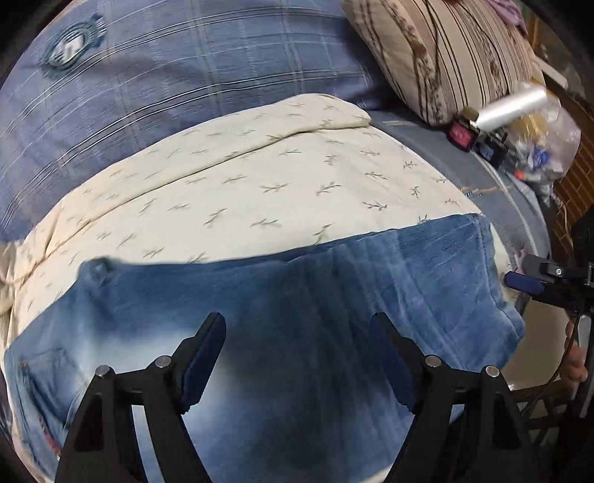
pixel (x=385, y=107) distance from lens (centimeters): 39
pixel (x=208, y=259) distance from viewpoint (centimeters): 16
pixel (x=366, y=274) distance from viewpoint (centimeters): 14
